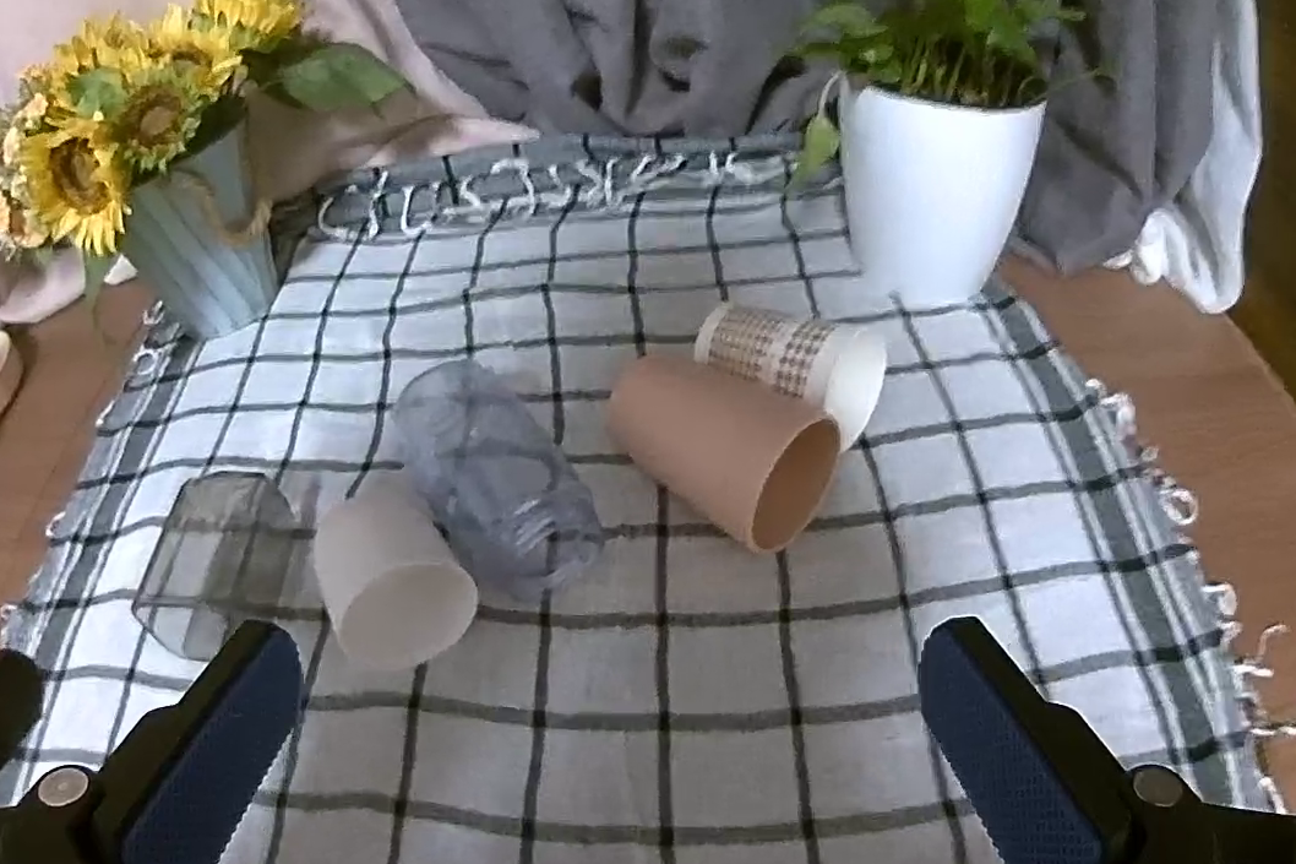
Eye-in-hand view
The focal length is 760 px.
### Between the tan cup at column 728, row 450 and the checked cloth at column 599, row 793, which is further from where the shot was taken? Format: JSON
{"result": "tan cup"}

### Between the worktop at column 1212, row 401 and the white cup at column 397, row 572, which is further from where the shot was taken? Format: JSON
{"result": "worktop"}

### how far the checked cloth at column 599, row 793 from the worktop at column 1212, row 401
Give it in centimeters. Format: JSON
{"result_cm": 47.0}

